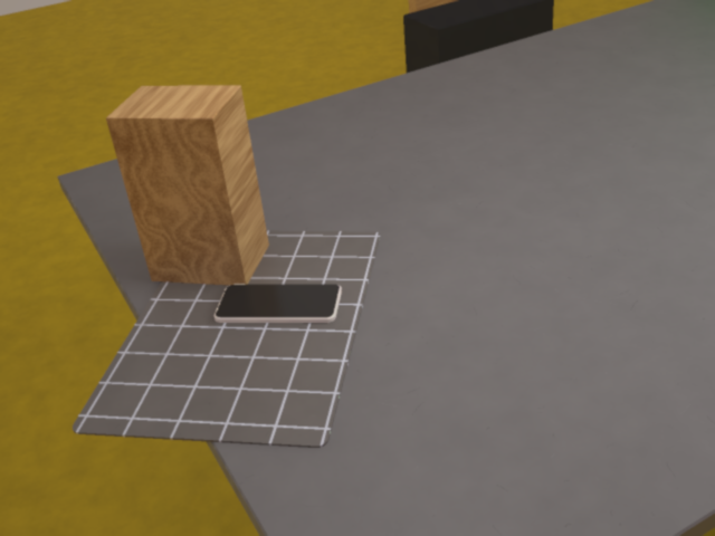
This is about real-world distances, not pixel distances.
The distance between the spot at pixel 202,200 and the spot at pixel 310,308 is 19 cm.
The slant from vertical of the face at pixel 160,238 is 0°.
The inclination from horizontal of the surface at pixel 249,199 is 90°.
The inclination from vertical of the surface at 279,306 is 90°.
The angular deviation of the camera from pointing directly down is 56°.
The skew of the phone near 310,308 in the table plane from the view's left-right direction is 7°.
